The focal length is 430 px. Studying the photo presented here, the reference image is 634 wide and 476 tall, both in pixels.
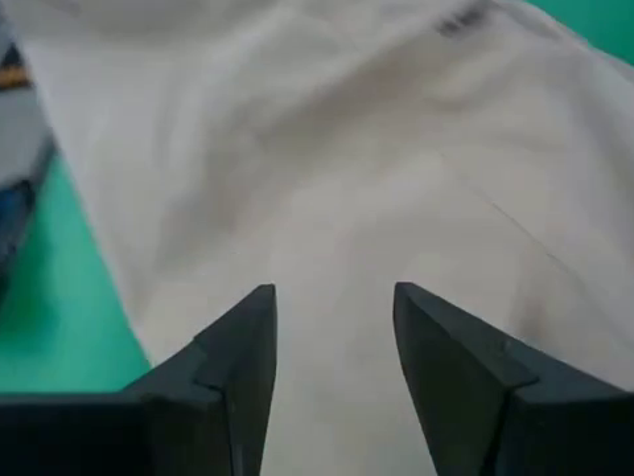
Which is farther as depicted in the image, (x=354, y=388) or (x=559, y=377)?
(x=354, y=388)

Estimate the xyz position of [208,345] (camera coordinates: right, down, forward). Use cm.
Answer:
(-1.8, 1.8, 6.9)

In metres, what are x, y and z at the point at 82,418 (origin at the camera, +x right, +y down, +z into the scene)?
(-0.019, 0.015, 0.034)

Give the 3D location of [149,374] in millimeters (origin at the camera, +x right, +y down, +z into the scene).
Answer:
(-24, 20, 60)

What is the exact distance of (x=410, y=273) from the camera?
0.699ft

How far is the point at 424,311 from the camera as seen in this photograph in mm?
87

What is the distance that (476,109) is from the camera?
25.3 cm

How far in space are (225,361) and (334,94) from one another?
235mm

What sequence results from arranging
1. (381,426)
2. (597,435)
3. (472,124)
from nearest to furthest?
(597,435), (381,426), (472,124)

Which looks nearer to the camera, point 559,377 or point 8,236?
point 559,377

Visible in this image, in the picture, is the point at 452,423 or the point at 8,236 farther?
the point at 8,236

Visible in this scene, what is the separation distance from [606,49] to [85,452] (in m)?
0.33

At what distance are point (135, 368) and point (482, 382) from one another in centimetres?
20.3

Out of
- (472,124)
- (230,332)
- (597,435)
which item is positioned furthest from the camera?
(472,124)

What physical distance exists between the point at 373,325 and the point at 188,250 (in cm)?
11.2

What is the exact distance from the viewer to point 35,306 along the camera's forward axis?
0.26 meters

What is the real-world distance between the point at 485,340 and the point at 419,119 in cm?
20.6

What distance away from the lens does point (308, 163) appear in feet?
0.85

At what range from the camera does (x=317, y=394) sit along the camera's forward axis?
19.4cm

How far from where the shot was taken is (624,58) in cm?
26.1

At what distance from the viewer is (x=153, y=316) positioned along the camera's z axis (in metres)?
0.23

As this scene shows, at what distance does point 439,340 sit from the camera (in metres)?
0.08

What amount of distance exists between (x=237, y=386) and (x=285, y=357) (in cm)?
14.8
